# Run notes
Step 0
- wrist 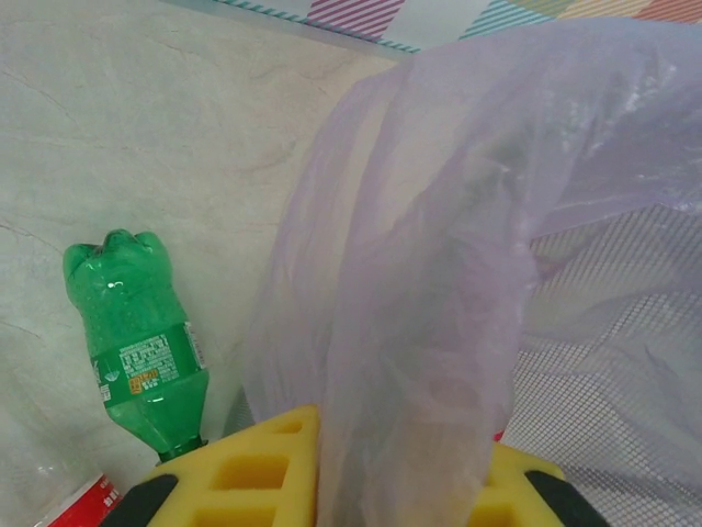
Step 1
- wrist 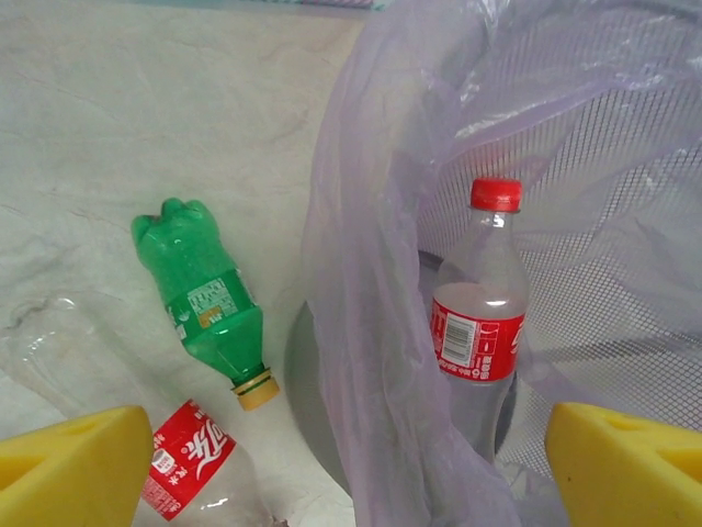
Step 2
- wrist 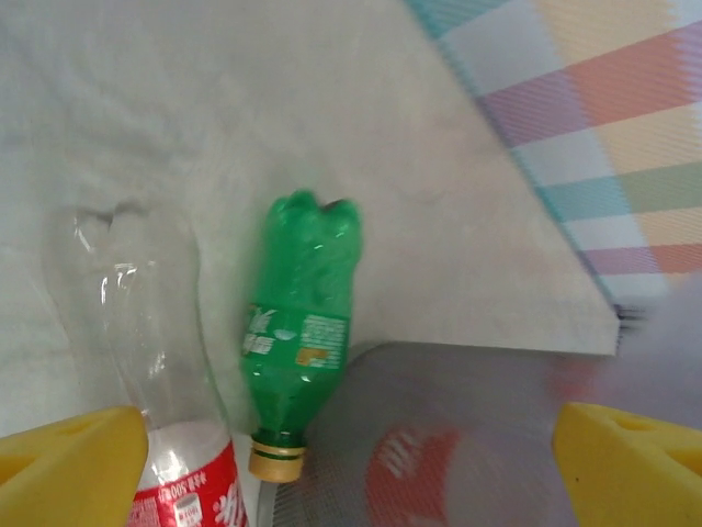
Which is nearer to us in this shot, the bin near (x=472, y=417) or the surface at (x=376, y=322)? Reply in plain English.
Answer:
I'd say the bin near (x=472, y=417).
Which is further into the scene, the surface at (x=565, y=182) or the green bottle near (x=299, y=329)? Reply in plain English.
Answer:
The surface at (x=565, y=182), it's more distant.
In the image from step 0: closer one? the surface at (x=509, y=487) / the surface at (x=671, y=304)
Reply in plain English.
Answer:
The surface at (x=509, y=487) is closest.
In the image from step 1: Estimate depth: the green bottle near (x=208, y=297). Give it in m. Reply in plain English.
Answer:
It's 0.298 m away.
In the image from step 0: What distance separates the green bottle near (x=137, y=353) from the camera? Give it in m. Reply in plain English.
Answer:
Roughly 0.246 m.
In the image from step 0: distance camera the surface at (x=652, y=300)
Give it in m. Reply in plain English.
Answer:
I'd estimate 0.223 m.
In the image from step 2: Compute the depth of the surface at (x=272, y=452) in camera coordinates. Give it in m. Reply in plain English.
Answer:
The surface at (x=272, y=452) sits about 0.235 m away.
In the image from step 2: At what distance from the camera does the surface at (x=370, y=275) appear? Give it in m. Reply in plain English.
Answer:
Looks like 0.344 m.
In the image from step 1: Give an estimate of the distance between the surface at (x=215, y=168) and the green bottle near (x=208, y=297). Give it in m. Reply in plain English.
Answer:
roughly 0.140 m
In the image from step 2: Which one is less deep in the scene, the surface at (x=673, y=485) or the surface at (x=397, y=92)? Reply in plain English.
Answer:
It looks like the surface at (x=673, y=485) is nearer.
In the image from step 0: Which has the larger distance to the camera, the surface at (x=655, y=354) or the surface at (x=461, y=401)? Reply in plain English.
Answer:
My answer is the surface at (x=655, y=354).
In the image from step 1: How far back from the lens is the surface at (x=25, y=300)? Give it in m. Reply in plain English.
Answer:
Estimated at 0.314 m.
